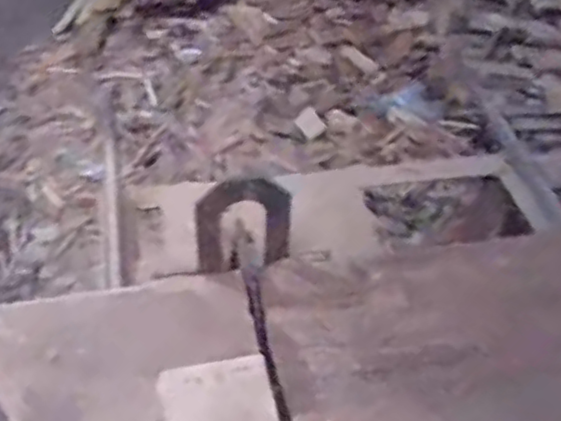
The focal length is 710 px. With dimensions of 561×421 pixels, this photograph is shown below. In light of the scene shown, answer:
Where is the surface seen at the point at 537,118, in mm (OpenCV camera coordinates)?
(590, -211, 1665)

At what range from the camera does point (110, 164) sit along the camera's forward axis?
1319mm

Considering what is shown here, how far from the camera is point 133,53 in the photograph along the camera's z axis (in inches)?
109.55

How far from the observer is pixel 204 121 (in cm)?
218.3

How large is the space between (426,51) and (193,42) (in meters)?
0.905

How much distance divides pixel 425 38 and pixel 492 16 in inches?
17.63

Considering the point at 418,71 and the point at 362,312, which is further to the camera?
the point at 418,71

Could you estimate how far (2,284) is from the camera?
81.34 inches

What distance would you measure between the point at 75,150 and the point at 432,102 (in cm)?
122.4

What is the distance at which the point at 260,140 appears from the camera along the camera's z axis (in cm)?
212.8

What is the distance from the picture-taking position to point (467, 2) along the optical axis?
2142 millimetres

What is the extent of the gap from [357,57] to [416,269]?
1441mm

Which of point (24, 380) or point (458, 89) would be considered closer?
point (24, 380)

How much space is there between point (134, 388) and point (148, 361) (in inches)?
1.71

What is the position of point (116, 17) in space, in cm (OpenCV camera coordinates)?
(-64.3, -75.6, 275.8)

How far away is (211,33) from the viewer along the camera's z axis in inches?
105.76

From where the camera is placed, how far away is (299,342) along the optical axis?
3.402 feet

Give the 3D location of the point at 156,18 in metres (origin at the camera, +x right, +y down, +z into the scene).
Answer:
(-0.481, -0.744, 2.737)

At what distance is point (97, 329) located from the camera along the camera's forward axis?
1.028m

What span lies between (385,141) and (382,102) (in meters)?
0.158

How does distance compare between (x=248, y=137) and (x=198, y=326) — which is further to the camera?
(x=248, y=137)

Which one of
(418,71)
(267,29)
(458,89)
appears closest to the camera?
(458,89)

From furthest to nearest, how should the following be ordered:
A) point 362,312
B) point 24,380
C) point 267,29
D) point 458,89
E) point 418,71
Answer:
point 267,29, point 418,71, point 458,89, point 362,312, point 24,380
